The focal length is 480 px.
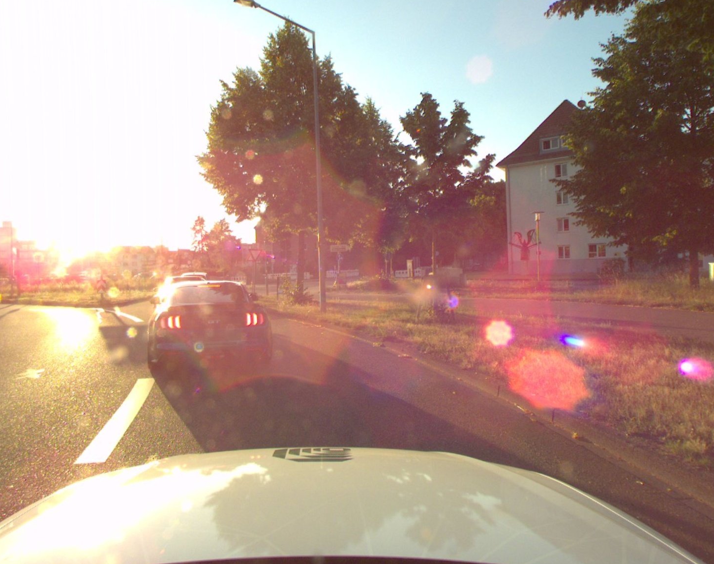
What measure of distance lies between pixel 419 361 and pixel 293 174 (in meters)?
10.6

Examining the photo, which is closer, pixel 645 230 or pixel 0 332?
pixel 0 332

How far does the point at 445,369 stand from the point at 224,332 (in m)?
3.27

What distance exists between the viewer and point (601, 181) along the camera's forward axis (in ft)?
51.2

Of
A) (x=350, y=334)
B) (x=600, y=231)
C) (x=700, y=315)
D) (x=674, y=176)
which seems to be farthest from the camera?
(x=600, y=231)

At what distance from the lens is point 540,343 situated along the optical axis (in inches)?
349

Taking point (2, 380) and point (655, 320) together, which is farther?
point (655, 320)

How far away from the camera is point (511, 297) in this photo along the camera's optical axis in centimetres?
1927

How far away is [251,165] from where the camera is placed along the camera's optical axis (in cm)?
1783

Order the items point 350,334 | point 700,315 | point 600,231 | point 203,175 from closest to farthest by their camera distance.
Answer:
1. point 350,334
2. point 700,315
3. point 600,231
4. point 203,175

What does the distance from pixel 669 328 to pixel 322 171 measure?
42.7ft

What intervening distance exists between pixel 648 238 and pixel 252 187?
1331cm

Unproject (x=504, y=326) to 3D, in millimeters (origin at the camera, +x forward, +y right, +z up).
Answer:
(11121, 3212, -974)

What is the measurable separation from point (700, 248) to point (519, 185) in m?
37.1

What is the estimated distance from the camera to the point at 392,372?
23.2ft

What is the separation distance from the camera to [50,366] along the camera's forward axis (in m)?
7.32

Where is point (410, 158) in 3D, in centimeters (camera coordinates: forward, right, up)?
(1307, 137, 331)

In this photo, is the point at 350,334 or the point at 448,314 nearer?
the point at 350,334

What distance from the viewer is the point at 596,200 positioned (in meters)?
16.3

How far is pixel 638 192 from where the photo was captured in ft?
47.7

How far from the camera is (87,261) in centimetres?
2588

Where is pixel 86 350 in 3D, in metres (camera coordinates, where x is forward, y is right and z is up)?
(8.88, -5.35, -1.32)

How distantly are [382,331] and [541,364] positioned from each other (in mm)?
3570
